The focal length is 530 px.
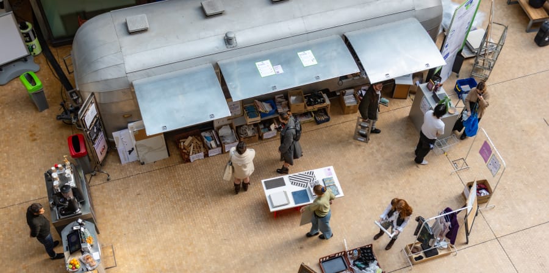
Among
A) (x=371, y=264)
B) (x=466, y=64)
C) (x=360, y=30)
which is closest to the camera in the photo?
(x=371, y=264)

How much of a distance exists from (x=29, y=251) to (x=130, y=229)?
6.08ft

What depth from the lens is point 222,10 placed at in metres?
10.7

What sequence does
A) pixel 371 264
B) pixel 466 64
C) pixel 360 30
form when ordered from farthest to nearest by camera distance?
pixel 466 64
pixel 360 30
pixel 371 264

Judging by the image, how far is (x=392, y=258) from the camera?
391 inches

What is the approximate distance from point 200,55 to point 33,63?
5.17 m

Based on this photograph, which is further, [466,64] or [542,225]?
[466,64]

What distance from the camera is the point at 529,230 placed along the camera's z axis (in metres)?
10.4

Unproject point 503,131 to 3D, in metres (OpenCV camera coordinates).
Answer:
(5.20, -0.10, 12.03)

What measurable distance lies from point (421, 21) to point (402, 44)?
3.20ft

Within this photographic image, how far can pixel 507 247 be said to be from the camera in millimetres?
10133

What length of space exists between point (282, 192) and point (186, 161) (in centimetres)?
238

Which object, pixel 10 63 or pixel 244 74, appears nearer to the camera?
pixel 244 74

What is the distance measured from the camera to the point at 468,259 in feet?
32.7

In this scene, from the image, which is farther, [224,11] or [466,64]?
[466,64]

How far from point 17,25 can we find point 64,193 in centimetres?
544

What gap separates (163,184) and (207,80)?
2406mm

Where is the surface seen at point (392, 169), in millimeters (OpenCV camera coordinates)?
(2527, 712, 11352)

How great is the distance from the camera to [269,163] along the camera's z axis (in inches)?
449

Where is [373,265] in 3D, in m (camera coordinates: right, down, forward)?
(1.77, 2.31, 9.52)

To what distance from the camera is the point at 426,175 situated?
1126 cm

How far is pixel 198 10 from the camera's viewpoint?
35.6 feet

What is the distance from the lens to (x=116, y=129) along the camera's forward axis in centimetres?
1108
